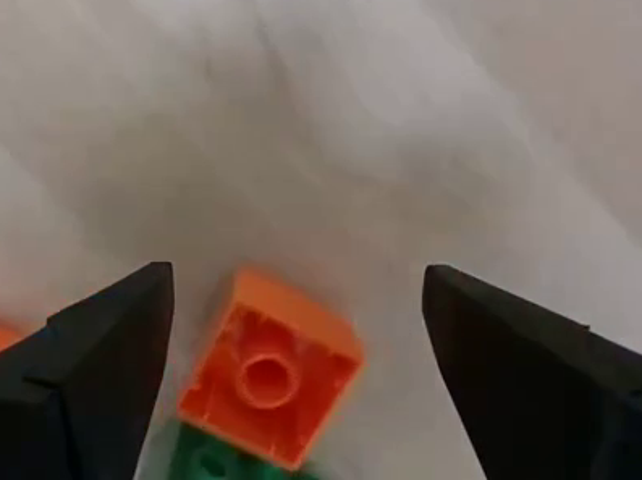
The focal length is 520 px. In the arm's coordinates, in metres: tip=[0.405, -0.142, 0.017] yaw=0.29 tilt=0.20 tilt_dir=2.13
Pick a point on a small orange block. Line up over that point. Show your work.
Small orange block: pixel (269, 369)
Going straight down, the gripper lands at: (305, 252)
Gap right in the picture ≈ -0.008 m
Gap up in the picture ≈ -0.025 m
Picture right, in the arm's axes = (cos(yaw), sin(yaw)) = (cos(0.29), sin(0.29)) = (0.958, 0.286)
Picture up, in the arm's axes = (-sin(yaw), cos(yaw)) = (-0.286, 0.958)
Move = gap right × picture right + gap up × picture up = -0.008 × (0.958, 0.286) + (-0.025) × (-0.286, 0.958) = (-0.001, -0.026) m
Target = tip + move = (0.405, -0.142) + (-0.001, -0.026) = (0.404, -0.168) m
Length of the move = √((-0.001)² + (-0.026)²) = 0.026 m
Lined up before moving (within 0.02 m)? 0.026 ≥ 0.02, so no
